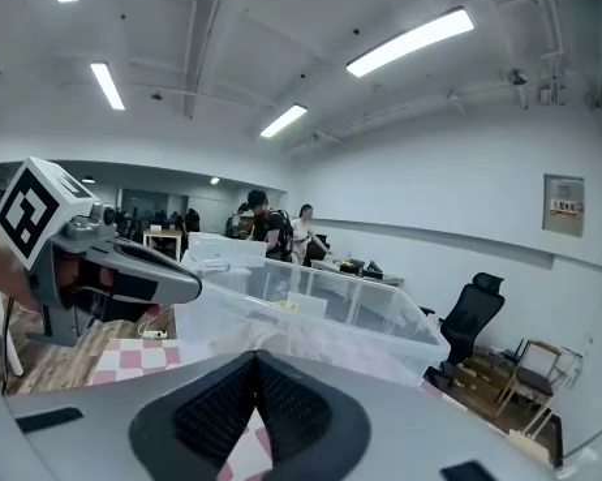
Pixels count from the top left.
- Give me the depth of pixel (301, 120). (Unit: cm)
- Roughly 352 centimetres from the viewpoint.
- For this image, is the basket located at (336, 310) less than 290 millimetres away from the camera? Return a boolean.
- false
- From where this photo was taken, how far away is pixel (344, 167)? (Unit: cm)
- I'd estimate 379 centimetres.
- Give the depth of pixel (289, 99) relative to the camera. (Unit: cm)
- The depth is 289 centimetres.
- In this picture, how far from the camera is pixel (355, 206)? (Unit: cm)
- I'd estimate 356 centimetres.
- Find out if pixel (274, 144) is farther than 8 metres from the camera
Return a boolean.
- false
